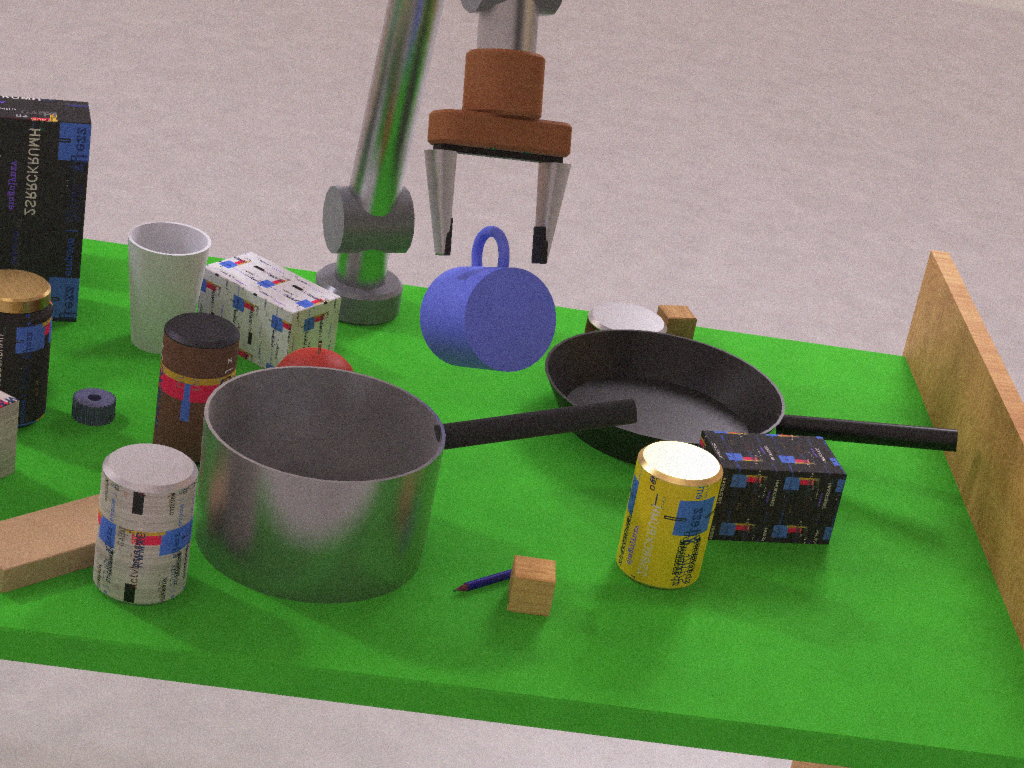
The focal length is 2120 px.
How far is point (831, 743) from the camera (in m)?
1.673
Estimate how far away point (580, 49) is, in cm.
549.8
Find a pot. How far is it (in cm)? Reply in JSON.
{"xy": [337, 441], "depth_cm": 186.7}
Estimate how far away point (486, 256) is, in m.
4.182
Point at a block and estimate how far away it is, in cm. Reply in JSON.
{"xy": [531, 585], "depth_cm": 174.1}
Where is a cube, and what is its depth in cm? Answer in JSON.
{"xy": [678, 320], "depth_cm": 226.3}
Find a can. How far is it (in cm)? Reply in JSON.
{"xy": [192, 377], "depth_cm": 184.1}
